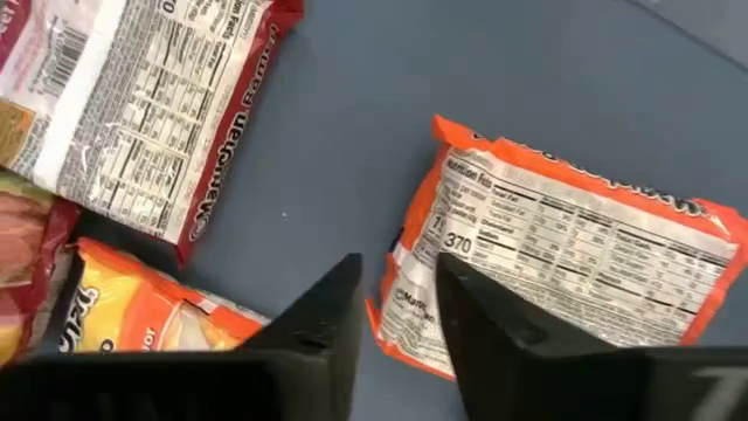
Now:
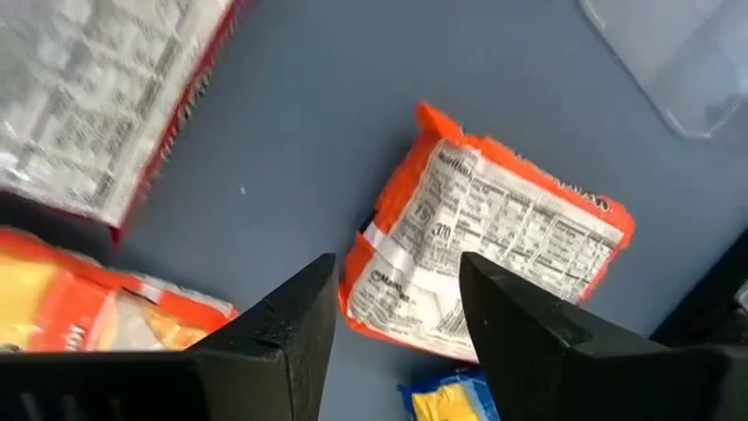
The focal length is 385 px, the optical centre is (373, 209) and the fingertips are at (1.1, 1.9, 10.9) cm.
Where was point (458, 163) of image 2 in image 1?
[464, 167]
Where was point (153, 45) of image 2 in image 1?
[194, 97]
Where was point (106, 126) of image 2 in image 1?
[165, 163]
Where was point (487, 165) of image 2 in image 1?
[509, 169]
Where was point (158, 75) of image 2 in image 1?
[198, 119]
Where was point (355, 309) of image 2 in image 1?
[385, 331]
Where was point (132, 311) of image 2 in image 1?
[192, 321]
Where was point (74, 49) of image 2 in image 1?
[143, 108]
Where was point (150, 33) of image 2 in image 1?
[191, 88]
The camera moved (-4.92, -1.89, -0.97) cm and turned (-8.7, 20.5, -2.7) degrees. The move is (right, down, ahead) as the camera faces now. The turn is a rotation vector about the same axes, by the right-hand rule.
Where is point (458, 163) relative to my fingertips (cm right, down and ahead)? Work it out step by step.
Same point in image 1: (464, 167)
Lens distortion: small
Without the rotation = (464, 167) rotated by (8.7, -20.5, 2.7) degrees = (328, 108)
Parallax in x = 328 − 458 = -130 px
Pixels from centre = 328 − 373 = -45 px
Depth = (focal length × move right − pixels from centre × move ahead) ÷ parallax = (385 × (-4.92) − (-45) × (-0.97)) ÷ (-130) = (-1894.2 − 43.65) ÷ (-130) = -1937.85 ÷ (-130) = 14.9 cm
Right of the camera = (x − centre x) × depth ÷ focal length = (458 − 373) × 14.9 ÷ 385 = 3.3 cm
Down from the camera = (y − centre y) × depth ÷ focal length = (163 − 209) × 14.9 ÷ 385 = -1.8 cm
From the fingertips = (right, down, depth) − fingertips = (3.3, -1.8, 14.9) − (1.1, 1.9, 10.9) = (2.2, -3.7, 4.0) cm
Would closing now pinch that exact spot? no
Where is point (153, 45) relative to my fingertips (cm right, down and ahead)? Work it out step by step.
Same point in image 1: (194, 97)
Lens distortion: small
Without the rotation = (194, 97) rotated by (8.7, -20.5, 2.7) degrees = (-32, -33)
Parallax in x = -32 − 153 = -185 px
Pixels from centre = -32 − 373 = -405 px
Depth = (focal length × move right − pixels from centre × move ahead) ÷ parallax = (385 × (-4.92) − (-405) × (-0.97)) ÷ (-185) = (-1894.2 − 392.85) ÷ (-185) = -2287.05 ÷ (-185) = 12.4 cm
Right of the camera = (x − centre x) × depth ÷ focal length = (153 − 373) × 12.4 ÷ 385 = -7.1 cm
Down from the camera = (y − centre y) × depth ÷ focal length = (45 − 209) × 12.4 ÷ 385 = -5.3 cm
From the fingertips = (right, down, depth) − fingertips = (-7.1, -5.3, 12.4) − (1.1, 1.9, 10.9) = (-8.2, -7.2, 1.5) cm
Would closing now pinch that exact spot? no
